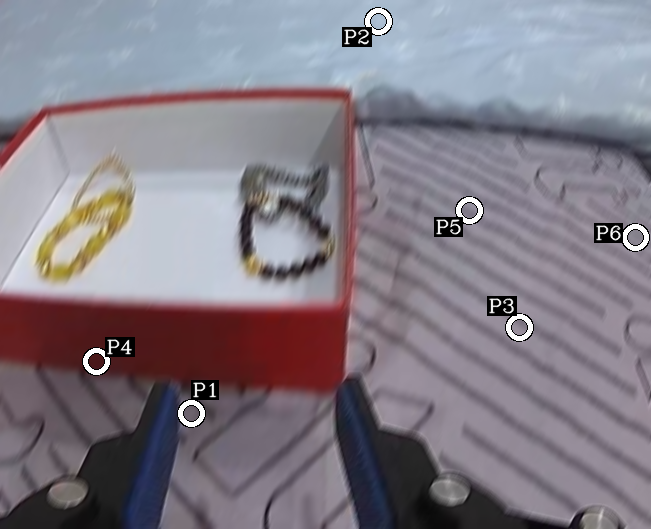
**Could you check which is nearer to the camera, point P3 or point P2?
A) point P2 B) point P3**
B) point P3

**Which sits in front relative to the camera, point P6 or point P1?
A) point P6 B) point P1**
B) point P1

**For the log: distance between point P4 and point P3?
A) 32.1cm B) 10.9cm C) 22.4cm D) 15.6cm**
C) 22.4cm

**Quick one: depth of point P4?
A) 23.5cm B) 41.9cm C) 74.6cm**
A) 23.5cm

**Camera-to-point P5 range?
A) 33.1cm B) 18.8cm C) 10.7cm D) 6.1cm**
A) 33.1cm

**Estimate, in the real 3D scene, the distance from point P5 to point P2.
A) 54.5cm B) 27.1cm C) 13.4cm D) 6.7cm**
B) 27.1cm

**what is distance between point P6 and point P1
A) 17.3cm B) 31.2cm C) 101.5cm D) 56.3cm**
B) 31.2cm

